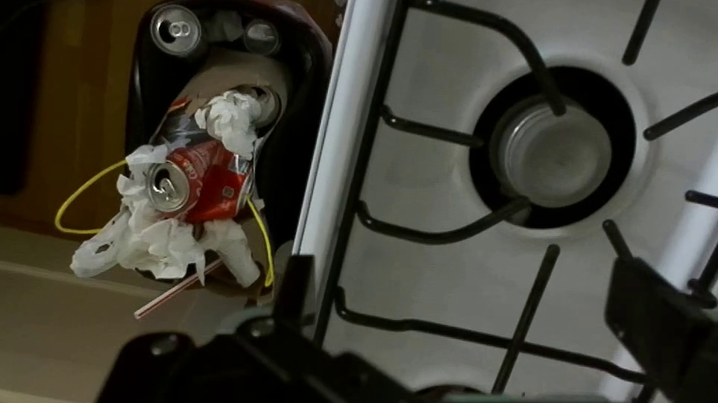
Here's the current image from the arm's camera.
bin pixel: (296, 132)
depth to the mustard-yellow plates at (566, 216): Not found
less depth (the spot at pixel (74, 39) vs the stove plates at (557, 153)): The stove plates at (557, 153)
